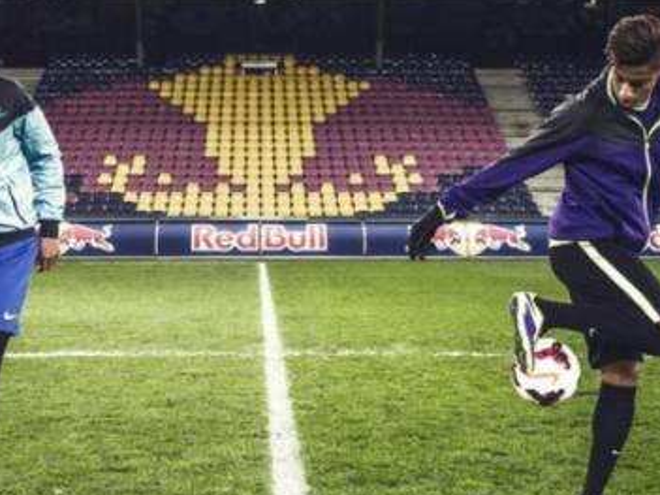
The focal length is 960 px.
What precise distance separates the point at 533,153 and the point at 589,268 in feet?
1.75

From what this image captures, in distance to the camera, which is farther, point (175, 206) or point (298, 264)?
point (175, 206)

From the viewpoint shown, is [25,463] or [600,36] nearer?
[25,463]

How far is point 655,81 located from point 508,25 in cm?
2674

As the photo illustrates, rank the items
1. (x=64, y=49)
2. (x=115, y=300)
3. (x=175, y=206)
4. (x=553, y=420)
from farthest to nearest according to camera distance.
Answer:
(x=64, y=49)
(x=175, y=206)
(x=115, y=300)
(x=553, y=420)

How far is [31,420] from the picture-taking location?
5.59 meters

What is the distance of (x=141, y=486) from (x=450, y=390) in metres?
2.80

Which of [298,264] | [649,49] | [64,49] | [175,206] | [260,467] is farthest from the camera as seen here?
[64,49]

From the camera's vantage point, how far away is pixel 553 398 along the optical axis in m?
4.03

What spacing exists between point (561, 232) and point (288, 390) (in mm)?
2856

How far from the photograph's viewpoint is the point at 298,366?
7411 millimetres

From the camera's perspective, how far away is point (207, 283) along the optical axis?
1410 cm

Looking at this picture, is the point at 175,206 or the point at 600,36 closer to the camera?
the point at 175,206

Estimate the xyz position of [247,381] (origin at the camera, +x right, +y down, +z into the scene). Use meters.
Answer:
(-0.59, 0.95, 6.80)

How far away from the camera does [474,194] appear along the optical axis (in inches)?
160

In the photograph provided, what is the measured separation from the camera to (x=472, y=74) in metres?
29.1

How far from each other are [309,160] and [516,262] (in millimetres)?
8010

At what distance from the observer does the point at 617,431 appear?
4.02 meters

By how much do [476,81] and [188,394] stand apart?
2381cm

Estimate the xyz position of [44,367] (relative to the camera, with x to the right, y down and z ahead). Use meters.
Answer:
(-2.20, 0.93, 7.29)

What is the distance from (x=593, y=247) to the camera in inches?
160

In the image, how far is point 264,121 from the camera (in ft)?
85.9

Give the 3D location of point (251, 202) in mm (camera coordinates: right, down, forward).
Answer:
(-1873, -1063, 22733)
